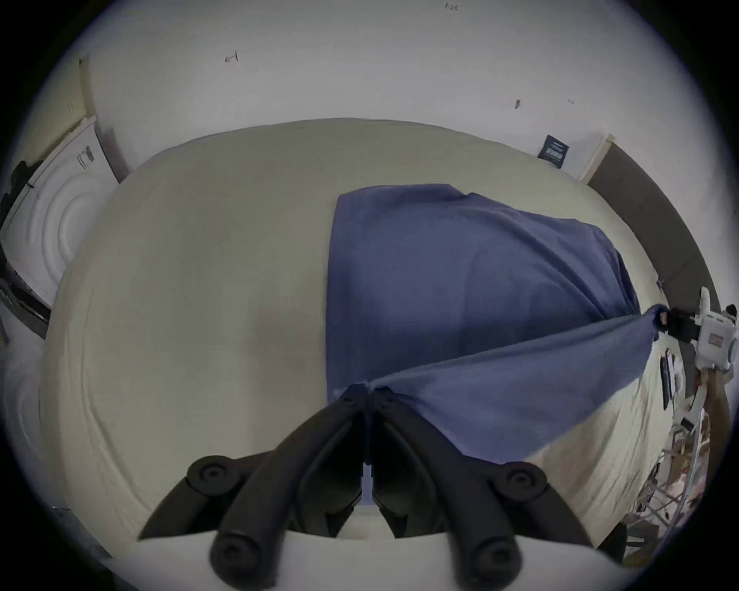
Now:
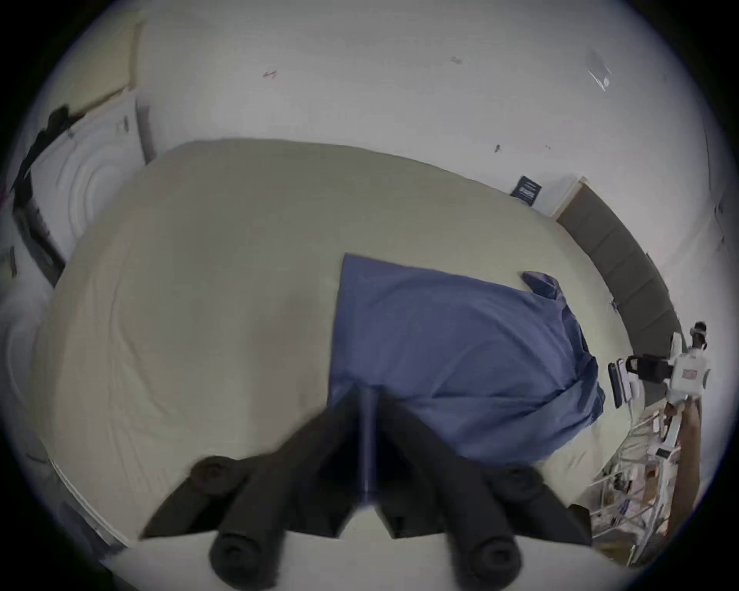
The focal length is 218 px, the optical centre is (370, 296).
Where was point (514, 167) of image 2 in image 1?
[538, 125]
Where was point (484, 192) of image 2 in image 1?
[512, 155]
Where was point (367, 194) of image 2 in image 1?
[371, 171]
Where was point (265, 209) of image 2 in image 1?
[228, 218]
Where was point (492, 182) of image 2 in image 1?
[515, 143]
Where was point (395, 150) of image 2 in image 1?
[398, 116]
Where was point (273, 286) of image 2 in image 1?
[239, 348]
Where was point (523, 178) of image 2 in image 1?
[549, 138]
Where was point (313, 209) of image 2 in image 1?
[294, 204]
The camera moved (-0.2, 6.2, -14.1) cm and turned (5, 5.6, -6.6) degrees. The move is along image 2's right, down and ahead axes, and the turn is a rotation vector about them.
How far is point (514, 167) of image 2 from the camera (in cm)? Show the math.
In image 1: (538, 125)
Lens distortion: too large to triangulate
Estimated depth ≈ 78.7 cm
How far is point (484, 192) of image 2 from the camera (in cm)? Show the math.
In image 1: (512, 155)
Lens distortion: too large to triangulate
Estimated depth ≈ 74.9 cm
